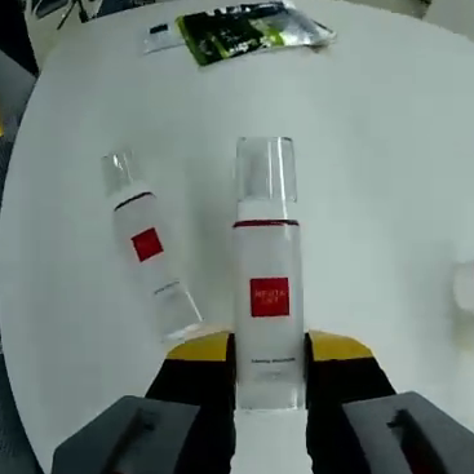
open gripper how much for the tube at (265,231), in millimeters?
26 millimeters
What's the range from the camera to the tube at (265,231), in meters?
0.11 meters
